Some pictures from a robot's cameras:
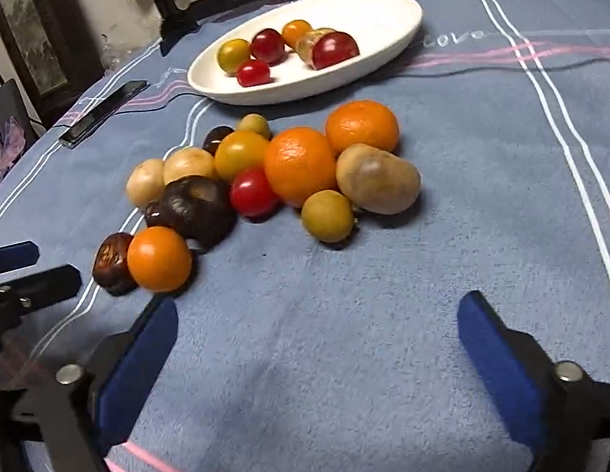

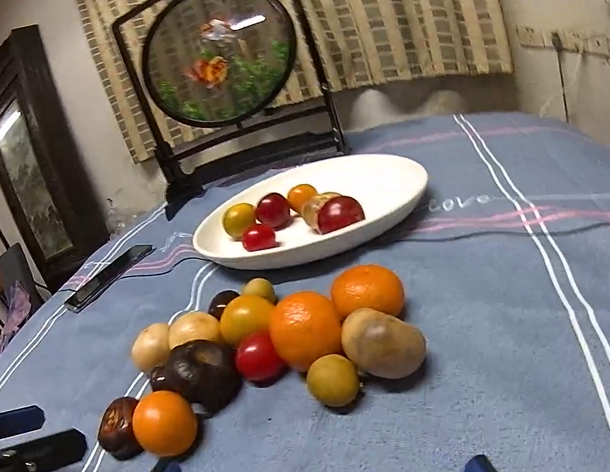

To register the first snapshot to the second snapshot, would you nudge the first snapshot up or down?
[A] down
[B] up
[A] down
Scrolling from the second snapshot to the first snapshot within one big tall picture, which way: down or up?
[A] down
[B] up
[A] down
